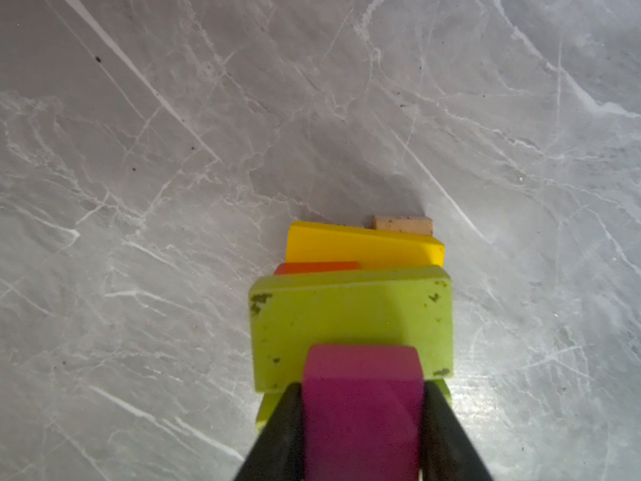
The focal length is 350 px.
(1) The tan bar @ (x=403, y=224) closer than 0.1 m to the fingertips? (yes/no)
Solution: Yes.
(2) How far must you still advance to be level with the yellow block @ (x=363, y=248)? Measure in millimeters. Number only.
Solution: 50
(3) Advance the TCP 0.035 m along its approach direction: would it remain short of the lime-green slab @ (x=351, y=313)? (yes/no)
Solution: No.
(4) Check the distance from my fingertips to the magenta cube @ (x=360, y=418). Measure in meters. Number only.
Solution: 0.010
